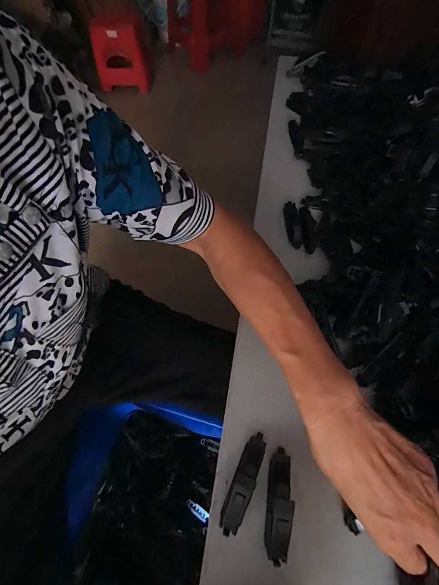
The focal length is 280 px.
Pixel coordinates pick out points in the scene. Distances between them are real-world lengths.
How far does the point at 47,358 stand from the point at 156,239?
14.9cm

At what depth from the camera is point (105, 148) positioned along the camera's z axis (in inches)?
8.16

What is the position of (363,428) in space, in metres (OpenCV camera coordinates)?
(0.102, 0.096, 0.200)

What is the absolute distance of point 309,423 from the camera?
0.21m

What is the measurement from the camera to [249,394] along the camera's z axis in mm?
305

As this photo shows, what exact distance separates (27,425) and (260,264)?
0.31 meters

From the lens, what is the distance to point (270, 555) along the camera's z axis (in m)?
0.23

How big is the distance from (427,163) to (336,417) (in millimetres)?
366

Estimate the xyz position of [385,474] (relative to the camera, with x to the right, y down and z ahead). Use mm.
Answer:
(112, 123, 191)

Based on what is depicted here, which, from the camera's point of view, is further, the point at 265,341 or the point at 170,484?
the point at 170,484

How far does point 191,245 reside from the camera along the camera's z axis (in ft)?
1.03

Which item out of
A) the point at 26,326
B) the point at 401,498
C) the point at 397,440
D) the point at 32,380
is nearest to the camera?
the point at 401,498

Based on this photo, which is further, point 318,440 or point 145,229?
point 145,229

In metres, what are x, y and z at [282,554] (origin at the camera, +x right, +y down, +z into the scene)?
(0.051, 0.214, 0.231)

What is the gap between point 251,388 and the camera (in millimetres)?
309

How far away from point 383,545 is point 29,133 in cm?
35.0

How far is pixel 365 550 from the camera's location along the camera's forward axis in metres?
0.23

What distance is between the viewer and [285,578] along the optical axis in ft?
0.76

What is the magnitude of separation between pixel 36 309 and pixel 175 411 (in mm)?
354

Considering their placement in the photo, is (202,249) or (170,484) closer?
(202,249)

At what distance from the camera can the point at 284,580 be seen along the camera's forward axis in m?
0.23

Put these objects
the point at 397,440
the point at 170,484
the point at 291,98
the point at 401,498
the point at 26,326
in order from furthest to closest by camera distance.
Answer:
the point at 170,484 > the point at 291,98 > the point at 26,326 > the point at 397,440 > the point at 401,498

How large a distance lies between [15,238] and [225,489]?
0.879 feet
